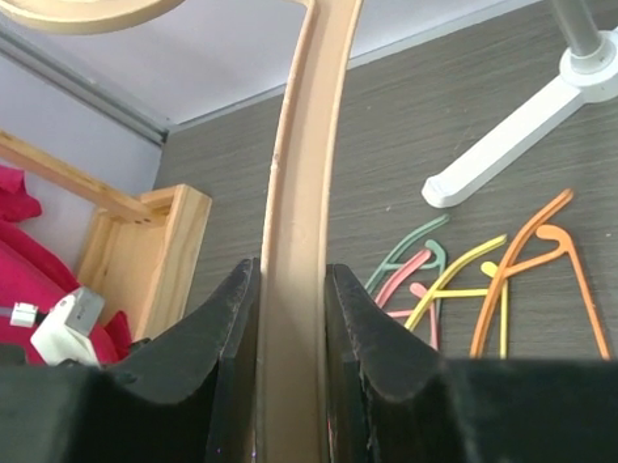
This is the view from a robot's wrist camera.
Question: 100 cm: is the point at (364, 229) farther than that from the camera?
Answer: nope

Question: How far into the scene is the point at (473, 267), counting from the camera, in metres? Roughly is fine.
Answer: 0.51 m

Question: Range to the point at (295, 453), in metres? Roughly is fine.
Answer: 0.11 m

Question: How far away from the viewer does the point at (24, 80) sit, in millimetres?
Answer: 836 mm

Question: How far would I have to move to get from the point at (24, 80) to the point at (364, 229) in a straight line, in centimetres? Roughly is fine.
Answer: 59 cm

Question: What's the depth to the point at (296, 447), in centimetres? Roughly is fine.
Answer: 12 cm

